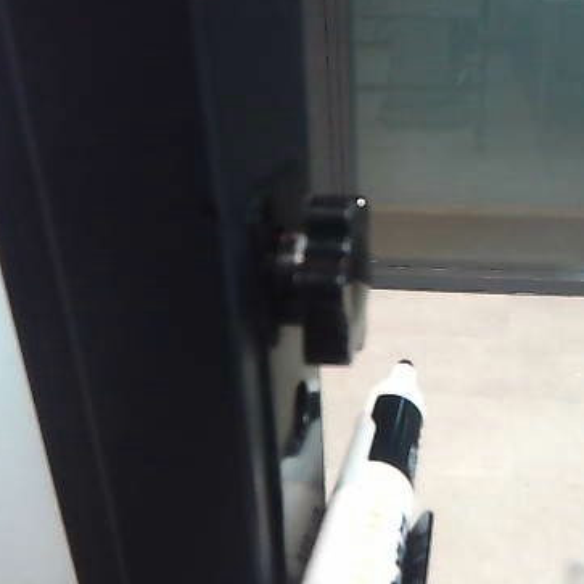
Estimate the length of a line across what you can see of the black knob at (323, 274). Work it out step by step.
Actual size ≈ 2.2 cm
Edges: (323, 195), (323, 362)
Apparent size = 362 − 195 = 167 px
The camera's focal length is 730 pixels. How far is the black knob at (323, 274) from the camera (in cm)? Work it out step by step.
Distance = focal length × actual size / apparent size = 730 × 2.2 / 167 = 9.6 cm
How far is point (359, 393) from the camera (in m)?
1.74
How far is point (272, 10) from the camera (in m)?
0.09
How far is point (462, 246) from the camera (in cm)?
225.5
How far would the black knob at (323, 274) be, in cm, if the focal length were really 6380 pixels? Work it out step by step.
Distance = focal length × actual size / apparent size = 6380 × 2.2 / 167 = 84.0 cm
